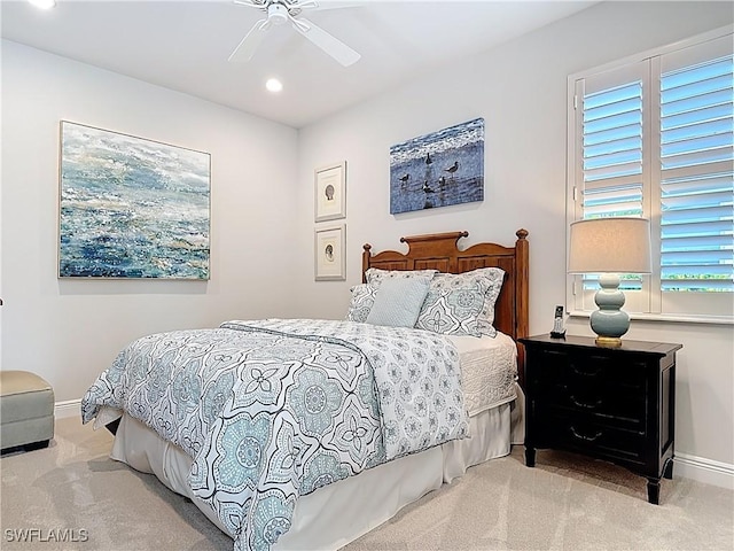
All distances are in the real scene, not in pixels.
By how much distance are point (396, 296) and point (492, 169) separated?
48.0 inches

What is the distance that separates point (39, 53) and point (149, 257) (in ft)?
5.57

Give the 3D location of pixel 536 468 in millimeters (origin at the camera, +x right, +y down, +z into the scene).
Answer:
(959, 1095, 2584)

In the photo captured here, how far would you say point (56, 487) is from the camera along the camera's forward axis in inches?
89.4

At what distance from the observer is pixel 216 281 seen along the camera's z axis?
4.42 meters

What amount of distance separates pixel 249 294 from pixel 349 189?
148cm

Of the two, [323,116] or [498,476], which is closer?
[498,476]

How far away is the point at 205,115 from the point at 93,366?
247 centimetres

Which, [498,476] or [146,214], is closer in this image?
[498,476]

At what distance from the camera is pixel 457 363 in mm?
2395

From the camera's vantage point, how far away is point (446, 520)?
1990 mm

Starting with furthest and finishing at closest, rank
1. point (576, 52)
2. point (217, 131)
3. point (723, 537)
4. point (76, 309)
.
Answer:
point (217, 131), point (76, 309), point (576, 52), point (723, 537)

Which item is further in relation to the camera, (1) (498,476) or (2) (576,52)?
(2) (576,52)

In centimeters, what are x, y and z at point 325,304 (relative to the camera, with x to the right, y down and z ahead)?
(-44, 31, 478)

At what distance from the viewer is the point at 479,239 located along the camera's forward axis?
348 centimetres

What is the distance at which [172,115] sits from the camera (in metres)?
4.16

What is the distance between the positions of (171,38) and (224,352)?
252 cm

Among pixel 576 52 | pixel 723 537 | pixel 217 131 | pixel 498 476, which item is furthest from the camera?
pixel 217 131

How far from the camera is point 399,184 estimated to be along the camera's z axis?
4.04 meters

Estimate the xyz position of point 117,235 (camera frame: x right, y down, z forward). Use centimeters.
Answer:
(-206, -33, 376)

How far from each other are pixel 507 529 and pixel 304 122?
168 inches

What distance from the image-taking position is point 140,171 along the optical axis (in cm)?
391

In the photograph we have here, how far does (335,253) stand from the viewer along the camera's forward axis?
15.3ft
